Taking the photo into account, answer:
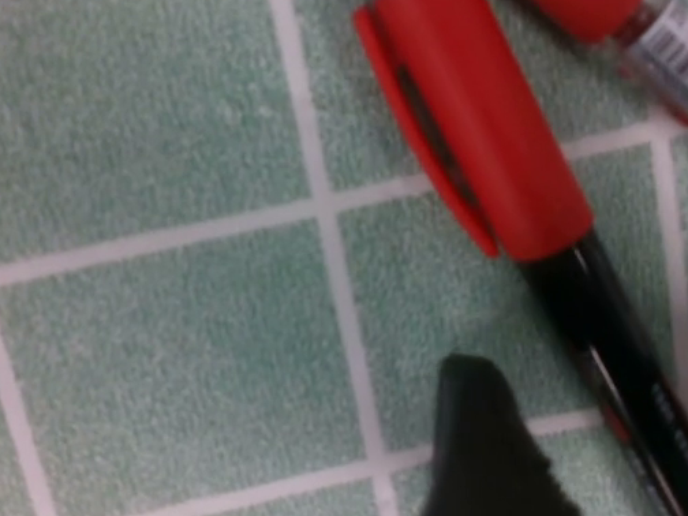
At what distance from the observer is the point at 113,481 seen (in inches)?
4.24

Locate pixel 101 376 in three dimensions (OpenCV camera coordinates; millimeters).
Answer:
(-31, 15, 105)

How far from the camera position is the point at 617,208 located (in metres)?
0.109

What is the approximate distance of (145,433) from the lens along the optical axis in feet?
0.351

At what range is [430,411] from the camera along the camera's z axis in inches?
4.41

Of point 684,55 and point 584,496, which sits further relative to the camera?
point 584,496

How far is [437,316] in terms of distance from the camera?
0.358 feet

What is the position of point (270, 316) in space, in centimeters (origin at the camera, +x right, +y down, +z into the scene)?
(-0.9, 0.7, 10.6)

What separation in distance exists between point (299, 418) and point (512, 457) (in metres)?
0.034

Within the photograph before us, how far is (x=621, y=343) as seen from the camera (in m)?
0.105

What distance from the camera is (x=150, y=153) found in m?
0.100

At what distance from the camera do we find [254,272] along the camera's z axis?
10.5 cm

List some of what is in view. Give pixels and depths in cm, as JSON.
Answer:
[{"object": "pen", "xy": [567, 251], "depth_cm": 10.1}]

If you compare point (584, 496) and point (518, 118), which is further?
point (584, 496)

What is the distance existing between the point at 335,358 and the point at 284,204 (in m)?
0.021

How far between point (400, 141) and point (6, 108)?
0.157ft
